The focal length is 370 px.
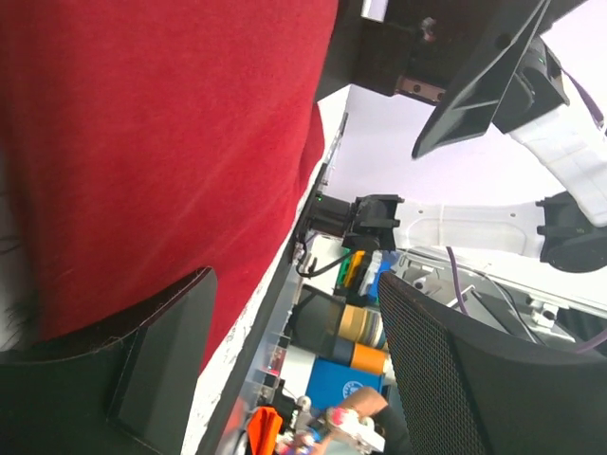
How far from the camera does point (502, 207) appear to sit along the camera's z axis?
0.509 meters

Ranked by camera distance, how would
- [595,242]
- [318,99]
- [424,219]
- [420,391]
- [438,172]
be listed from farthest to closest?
[438,172]
[424,219]
[595,242]
[318,99]
[420,391]

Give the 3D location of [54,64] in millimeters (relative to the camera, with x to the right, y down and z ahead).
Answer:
(-43, -30, 66)

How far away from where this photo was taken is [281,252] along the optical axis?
445 millimetres

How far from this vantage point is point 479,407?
6.5cm

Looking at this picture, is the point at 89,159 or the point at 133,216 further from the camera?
the point at 133,216

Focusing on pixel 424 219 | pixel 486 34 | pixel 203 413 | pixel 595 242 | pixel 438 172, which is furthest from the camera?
pixel 438 172

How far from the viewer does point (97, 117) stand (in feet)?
0.251

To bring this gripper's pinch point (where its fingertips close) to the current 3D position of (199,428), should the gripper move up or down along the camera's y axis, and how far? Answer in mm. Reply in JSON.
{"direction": "down", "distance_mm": 141}

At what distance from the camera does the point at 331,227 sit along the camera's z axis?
1.963 ft

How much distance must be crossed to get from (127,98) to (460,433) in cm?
9.9

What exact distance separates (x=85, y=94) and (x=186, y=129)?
3.6cm

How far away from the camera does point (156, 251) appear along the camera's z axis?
0.388 ft

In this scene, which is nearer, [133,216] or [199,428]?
[133,216]

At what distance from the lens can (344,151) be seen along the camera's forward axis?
0.861 meters

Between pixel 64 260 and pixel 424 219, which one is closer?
pixel 64 260

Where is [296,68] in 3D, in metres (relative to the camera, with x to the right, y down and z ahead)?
(0.000, -0.068, 0.155)

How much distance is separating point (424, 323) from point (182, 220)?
0.270 feet

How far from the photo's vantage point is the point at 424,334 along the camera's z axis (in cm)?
9.3

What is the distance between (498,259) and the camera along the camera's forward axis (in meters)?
0.865

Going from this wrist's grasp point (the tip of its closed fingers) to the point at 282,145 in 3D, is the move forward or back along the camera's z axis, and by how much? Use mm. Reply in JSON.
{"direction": "forward", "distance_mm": 29}

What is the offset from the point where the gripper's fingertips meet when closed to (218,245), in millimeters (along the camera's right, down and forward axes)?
(-33, -11, 15)

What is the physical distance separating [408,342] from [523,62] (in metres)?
0.312

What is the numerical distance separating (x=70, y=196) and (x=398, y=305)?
0.093 m

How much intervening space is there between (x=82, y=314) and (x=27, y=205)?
3.7cm

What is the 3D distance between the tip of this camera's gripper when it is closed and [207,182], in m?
0.050

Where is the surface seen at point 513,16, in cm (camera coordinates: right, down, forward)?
(12.4, -12.2, 21.0)
